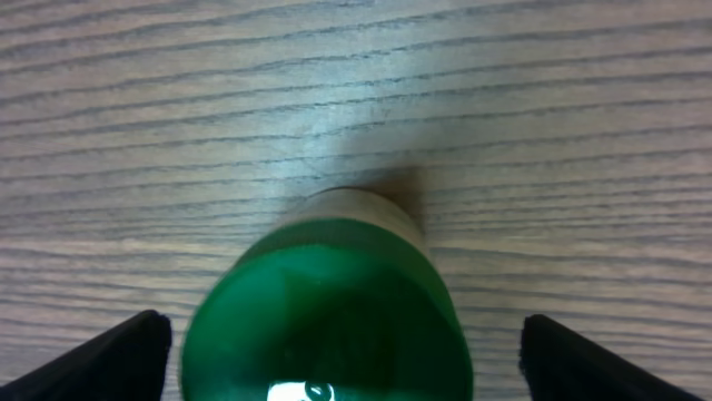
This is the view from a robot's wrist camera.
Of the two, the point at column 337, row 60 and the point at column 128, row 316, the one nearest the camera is the point at column 337, row 60.
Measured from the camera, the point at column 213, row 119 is 6.1 inches away.
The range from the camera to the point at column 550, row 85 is 5.7 inches.
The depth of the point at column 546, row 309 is 6.3 inches.
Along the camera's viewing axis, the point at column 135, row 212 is 6.4 inches out.
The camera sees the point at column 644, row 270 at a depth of 6.1 inches.
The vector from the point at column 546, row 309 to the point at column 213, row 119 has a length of 6.6 inches.
